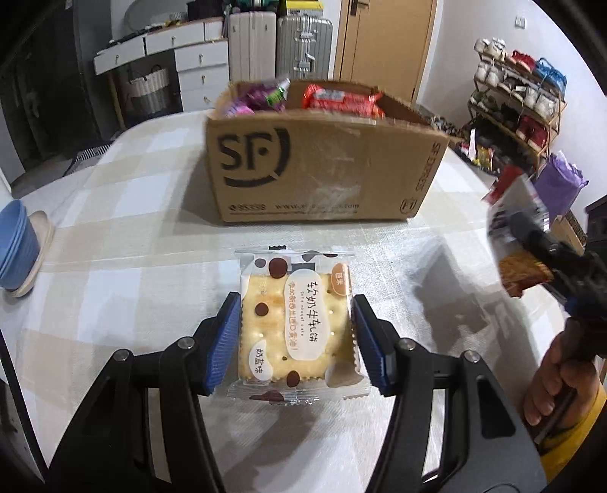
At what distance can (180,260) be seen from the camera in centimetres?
22.4

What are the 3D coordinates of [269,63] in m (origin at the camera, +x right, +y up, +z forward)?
(-0.167, 1.120, 1.191)

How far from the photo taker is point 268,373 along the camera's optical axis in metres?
0.100

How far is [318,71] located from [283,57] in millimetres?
258

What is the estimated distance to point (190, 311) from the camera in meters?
0.190

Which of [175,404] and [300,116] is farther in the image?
[300,116]

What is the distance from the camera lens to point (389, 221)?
0.274 metres

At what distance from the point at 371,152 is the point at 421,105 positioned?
2.666 metres

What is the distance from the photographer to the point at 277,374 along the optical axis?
3.96 inches

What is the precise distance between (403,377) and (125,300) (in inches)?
9.74

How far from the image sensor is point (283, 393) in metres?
0.097

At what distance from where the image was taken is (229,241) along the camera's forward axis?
0.799 ft

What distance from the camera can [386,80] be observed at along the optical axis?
5.987 feet

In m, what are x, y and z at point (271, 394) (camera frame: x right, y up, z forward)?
(-0.012, -0.078, 0.097)

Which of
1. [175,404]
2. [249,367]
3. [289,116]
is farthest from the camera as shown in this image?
[289,116]

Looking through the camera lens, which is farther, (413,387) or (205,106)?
(205,106)

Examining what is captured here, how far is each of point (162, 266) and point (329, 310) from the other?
0.188 m

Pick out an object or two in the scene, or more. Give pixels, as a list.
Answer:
- wooden door [383, 42]
